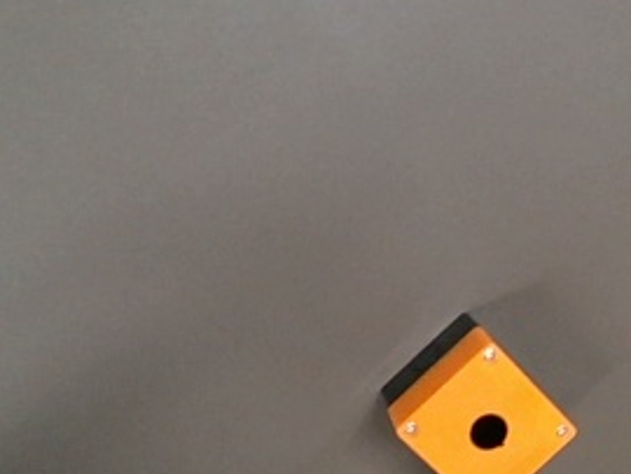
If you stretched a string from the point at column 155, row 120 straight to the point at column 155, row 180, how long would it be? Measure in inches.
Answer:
1.2 inches
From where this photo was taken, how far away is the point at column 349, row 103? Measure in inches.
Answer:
19.8 inches
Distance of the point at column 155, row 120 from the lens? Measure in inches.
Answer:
19.7 inches
